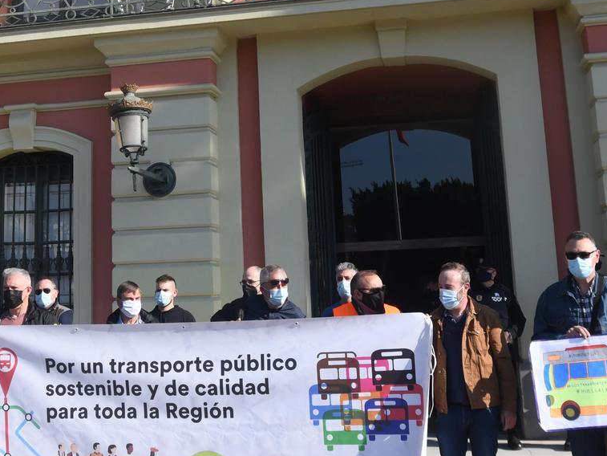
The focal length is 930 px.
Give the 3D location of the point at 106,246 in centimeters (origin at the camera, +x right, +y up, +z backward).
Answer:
(-237, -21, -1111)

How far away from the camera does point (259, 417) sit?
5.96 meters

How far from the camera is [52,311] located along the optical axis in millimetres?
7634

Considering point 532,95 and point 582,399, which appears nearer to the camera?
point 582,399

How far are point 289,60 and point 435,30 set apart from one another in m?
1.72

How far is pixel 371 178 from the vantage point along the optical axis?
503 inches

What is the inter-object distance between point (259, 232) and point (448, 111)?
375 cm

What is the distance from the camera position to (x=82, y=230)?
11145 mm

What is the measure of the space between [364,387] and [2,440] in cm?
239

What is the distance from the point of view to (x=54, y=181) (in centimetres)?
1159

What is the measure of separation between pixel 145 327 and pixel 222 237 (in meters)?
4.70

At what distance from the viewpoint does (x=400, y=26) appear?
10728 millimetres

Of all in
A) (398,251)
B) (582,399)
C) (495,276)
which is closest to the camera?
(582,399)

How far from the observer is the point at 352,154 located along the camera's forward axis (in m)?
12.9

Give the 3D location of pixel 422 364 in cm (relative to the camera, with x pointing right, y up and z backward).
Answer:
(70, -80, -584)

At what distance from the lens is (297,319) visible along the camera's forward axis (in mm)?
6155

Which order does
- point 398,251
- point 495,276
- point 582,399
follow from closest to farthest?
point 582,399, point 495,276, point 398,251

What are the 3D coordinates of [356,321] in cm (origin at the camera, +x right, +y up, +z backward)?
(31, -56, -593)

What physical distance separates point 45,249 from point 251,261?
2746 mm

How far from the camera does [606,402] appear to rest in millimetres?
5639

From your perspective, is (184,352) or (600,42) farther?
(600,42)

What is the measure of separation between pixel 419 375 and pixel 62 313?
3.37 metres
